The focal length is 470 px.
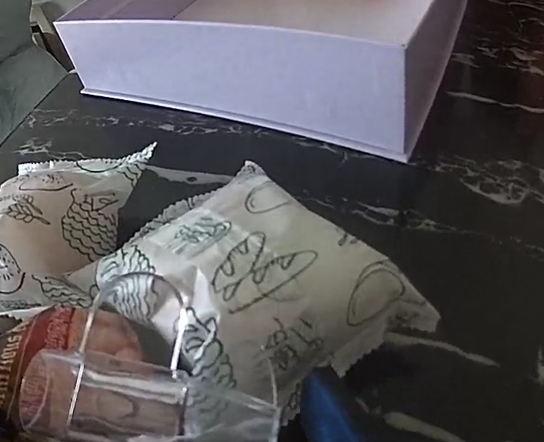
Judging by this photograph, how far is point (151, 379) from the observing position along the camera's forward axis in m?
0.102

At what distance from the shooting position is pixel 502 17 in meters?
0.304

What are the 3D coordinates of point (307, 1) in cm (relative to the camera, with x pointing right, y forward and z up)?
(3.5, 34.0, 16.7)

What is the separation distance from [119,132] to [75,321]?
0.165m

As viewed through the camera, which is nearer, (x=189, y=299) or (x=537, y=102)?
(x=189, y=299)

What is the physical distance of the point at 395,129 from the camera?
206 mm

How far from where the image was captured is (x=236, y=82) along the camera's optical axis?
0.233 metres

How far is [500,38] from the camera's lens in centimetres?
28.3

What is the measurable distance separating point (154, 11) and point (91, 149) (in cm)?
14.7

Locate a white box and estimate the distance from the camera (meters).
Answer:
(245, 72), 0.226 meters

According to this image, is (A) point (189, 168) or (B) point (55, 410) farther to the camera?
(A) point (189, 168)

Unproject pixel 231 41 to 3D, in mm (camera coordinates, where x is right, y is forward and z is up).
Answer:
(-16, 215, 86)

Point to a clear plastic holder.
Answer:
(152,404)

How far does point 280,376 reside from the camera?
0.399 ft

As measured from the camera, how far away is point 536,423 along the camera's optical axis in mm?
132

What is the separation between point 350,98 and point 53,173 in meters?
0.133

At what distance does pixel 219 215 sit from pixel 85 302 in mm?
54

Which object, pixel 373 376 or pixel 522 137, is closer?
pixel 373 376

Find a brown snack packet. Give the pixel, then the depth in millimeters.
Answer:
[52,358], 104 millimeters

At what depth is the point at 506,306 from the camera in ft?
0.533
